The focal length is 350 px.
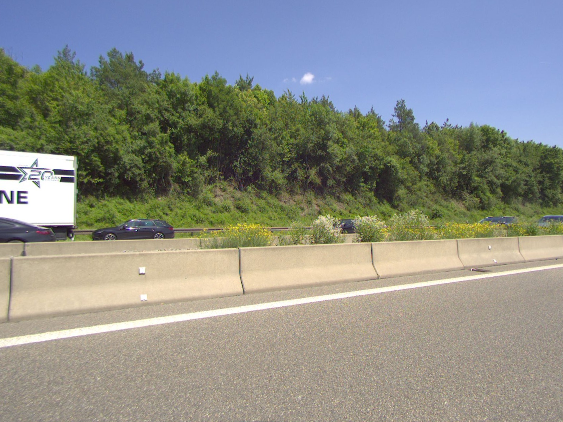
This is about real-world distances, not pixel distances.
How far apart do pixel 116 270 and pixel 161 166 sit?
30256 millimetres

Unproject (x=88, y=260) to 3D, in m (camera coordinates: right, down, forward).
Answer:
(-2.93, 0.73, 5.15)

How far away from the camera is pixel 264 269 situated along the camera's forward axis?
684 centimetres

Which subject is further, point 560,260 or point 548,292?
point 560,260

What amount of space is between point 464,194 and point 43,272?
65.2 metres

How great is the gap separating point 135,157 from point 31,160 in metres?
17.3

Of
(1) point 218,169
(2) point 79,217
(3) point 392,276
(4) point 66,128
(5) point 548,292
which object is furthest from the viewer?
(1) point 218,169

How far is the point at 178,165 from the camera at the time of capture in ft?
110

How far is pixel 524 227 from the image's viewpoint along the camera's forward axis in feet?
48.2

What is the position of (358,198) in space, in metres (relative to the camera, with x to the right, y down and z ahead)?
(10.21, -1.57, 46.74)

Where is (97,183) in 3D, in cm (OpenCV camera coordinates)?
(-824, -119, 1518)

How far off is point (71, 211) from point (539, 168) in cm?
9332

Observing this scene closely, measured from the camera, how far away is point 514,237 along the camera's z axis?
40.2 feet

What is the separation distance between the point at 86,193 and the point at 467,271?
14756 mm

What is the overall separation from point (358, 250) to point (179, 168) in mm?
28569

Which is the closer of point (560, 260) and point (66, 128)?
point (560, 260)

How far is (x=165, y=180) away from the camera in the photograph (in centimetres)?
3554

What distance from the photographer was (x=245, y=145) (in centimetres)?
4029

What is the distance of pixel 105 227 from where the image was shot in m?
22.6

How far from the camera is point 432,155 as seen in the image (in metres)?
58.7

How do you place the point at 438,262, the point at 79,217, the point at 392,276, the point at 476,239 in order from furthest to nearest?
the point at 79,217 > the point at 476,239 > the point at 438,262 > the point at 392,276

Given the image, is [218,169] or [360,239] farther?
[218,169]

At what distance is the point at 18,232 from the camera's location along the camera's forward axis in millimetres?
10806
